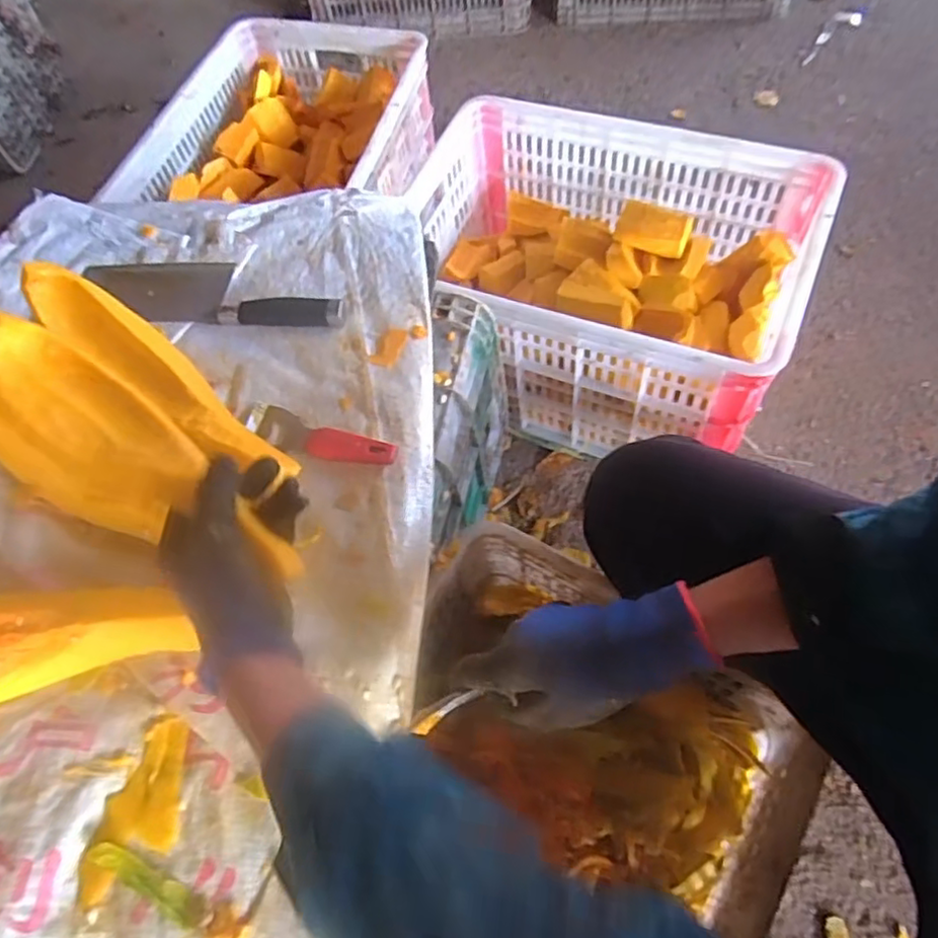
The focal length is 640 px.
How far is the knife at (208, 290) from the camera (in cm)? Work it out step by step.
Edge pixels: (107, 292), (336, 299)
Real size across the line of sight ~ 25.0 cm
Size in the image = sqrt((336 - 107)**2 + (299 - 292)**2) = 229 px
Distance from the camera = focal length * real size / size in the image = 640 * 25.0 / 229 = 69.9 cm
